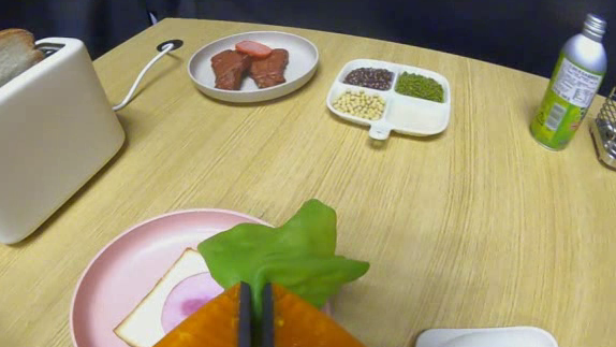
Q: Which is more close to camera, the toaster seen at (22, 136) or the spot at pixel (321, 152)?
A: The toaster seen at (22, 136) sits closer.
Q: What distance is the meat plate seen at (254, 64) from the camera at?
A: It's about 50.8 centimeters away.
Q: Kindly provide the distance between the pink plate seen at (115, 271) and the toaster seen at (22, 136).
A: It comes to 16.9 centimeters.
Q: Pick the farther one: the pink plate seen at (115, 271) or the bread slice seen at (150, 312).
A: The pink plate, I'd say.
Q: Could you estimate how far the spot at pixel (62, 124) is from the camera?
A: That's 29.0 centimeters.
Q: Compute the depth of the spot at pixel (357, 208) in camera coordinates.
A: 33.7 centimeters from the camera.
